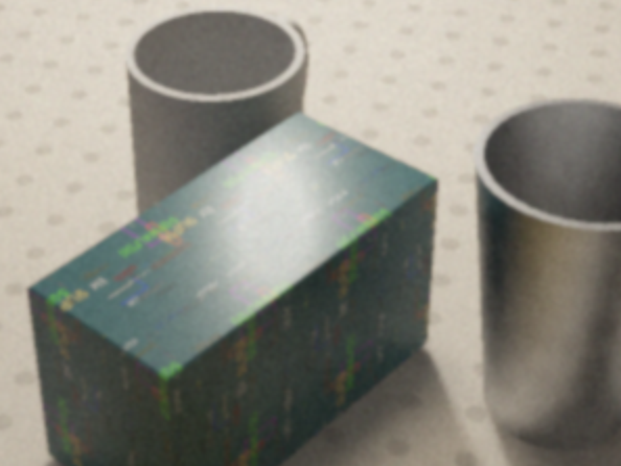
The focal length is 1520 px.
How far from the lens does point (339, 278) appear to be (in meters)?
0.53

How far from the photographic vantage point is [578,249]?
1.612 feet

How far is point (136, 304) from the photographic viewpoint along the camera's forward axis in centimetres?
49.5

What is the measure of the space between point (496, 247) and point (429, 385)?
3.61 inches

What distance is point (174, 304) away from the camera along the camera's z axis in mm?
496

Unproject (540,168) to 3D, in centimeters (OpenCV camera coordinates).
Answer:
(8.2, -2.3, 55.3)

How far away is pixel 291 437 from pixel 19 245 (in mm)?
170

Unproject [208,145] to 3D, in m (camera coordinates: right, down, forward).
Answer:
(-0.040, -0.034, 0.587)

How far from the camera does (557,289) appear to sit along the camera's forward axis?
1.659ft

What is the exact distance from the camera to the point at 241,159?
56.0cm

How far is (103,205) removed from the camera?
67.2 centimetres

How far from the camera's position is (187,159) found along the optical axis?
23.35 inches

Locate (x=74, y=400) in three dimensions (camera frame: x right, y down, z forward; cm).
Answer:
(-8.0, 5.7, 51.7)

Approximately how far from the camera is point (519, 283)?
0.51 meters
